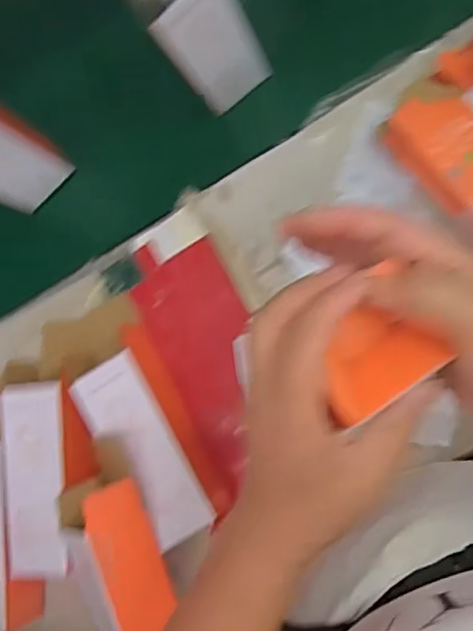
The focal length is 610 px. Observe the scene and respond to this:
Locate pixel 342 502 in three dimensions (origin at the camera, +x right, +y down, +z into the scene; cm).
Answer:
(4.9, 8.6, 27.6)

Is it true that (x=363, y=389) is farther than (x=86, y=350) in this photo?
No

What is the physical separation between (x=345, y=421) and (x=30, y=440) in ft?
1.40

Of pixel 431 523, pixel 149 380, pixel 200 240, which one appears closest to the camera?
pixel 431 523

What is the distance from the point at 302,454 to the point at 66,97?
63.3cm

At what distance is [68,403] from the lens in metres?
0.58

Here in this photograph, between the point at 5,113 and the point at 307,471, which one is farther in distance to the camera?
the point at 5,113

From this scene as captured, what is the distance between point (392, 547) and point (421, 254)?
20.6 cm

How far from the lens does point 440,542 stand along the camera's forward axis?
36.9cm

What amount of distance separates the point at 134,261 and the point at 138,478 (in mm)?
221

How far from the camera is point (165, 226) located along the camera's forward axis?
24.69 inches

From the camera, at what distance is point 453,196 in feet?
1.56

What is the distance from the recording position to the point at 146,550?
0.53 m

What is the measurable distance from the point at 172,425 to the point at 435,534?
10.12 inches

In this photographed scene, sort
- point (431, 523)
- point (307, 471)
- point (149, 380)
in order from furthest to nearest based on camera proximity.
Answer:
point (149, 380)
point (431, 523)
point (307, 471)

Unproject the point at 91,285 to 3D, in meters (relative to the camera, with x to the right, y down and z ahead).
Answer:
(-0.152, -0.031, 0.653)

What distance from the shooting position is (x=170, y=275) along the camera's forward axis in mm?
619

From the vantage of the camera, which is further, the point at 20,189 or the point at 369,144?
the point at 20,189

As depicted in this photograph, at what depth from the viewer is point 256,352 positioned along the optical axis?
0.27m

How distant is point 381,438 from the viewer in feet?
0.90

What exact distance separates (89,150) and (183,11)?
0.33 metres

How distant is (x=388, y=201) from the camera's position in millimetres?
569

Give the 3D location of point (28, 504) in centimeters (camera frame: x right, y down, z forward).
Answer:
(-20.1, 18.4, 59.8)
